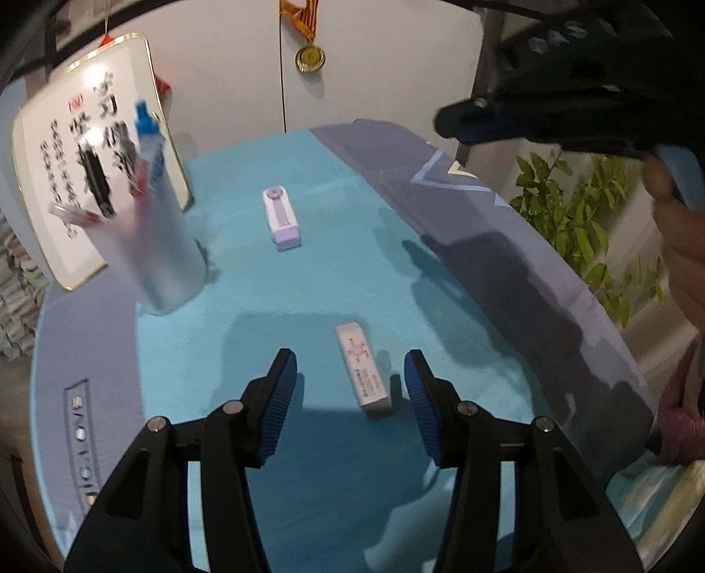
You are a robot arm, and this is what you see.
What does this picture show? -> It shows a black two-jaw gripper above a turquoise-covered table with a few small items and a cup of pens.
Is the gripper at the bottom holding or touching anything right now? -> No, its jaws are open and don't appear to be holding or touching anything.
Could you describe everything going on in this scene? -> Black gripper jaws reach over a table covered in turquoise and grey-purple, with a small white box and a small white-and-purple item on it. A frosted cup of pens and a board with dark handwritten characters stand on the left, and a gold medal hangs at the back. On the right there are green leaves, part of a hand and another dark piece of equipment.
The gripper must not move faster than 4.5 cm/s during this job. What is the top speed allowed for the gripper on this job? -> The top speed allowed is 4.5 cm/s.
